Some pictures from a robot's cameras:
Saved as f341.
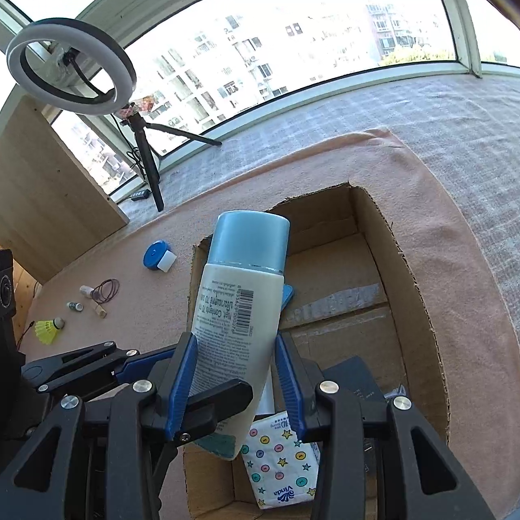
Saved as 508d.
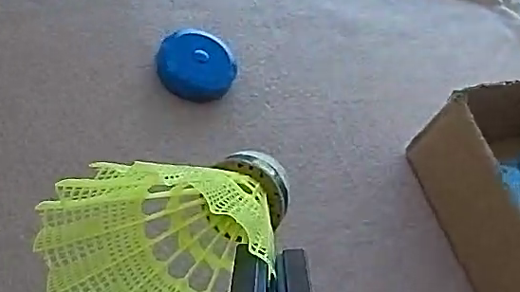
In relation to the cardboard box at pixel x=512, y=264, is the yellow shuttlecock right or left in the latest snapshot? left
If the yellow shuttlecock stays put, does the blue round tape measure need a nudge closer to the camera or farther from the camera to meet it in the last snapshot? closer
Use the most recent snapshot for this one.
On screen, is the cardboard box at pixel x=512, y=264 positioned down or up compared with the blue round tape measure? down
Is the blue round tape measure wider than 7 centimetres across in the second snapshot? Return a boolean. false
